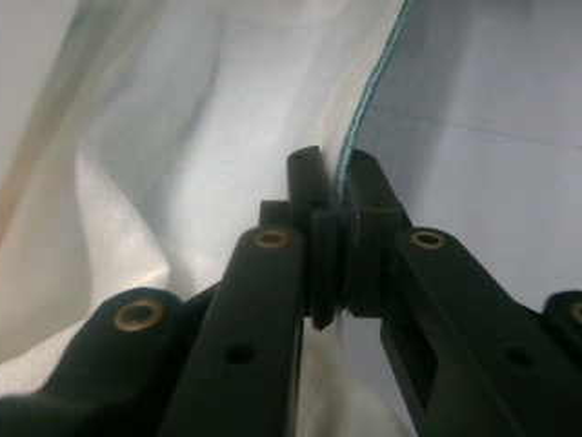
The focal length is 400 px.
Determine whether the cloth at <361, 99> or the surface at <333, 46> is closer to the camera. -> cloth at <361, 99>
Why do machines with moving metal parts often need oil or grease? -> Lubrication reduces friction and wear between the parts as they rub together.
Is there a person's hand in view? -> No, no hand is visible.
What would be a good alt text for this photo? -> A black robotic gripper pinches the edge of a pale fabric above a light grey surface.
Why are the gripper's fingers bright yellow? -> They aren't yellow; they're black.
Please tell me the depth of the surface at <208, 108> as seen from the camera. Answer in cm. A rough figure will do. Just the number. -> 17
